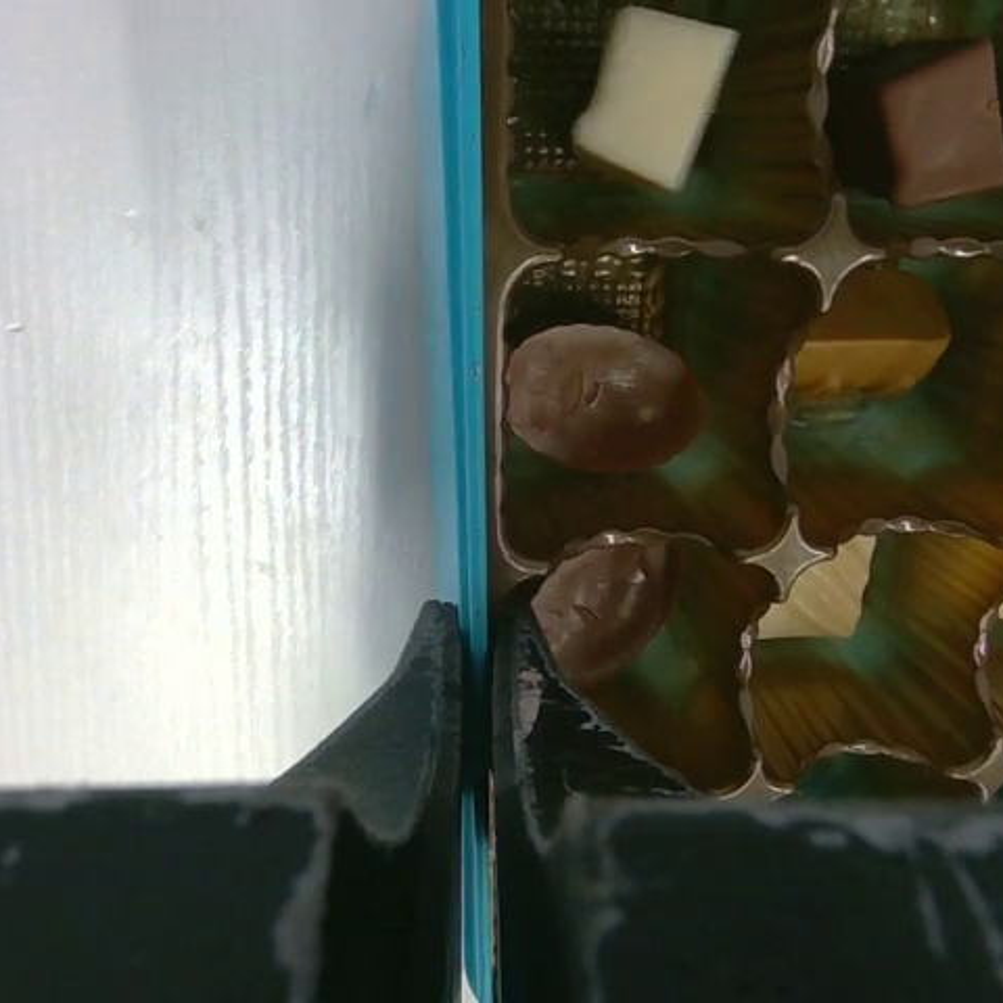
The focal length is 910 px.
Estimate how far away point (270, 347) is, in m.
0.167
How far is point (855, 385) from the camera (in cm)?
16.4
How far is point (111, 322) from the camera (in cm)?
16.3
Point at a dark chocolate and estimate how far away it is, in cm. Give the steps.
Pixel: (607, 408)
Opposite edges: (605, 327), (605, 471)
Apparent size = 471 - 327 = 144 px
Real size: about 2.4 cm
Depth = focal length * real size / apparent size = 910 * 2.4 / 144 = 15.2 cm
